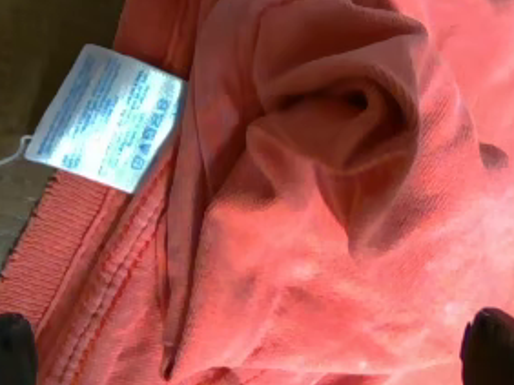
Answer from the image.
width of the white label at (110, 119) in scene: 2.8 cm.
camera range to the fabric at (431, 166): 14.1 cm.
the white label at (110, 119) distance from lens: 14.6 cm.
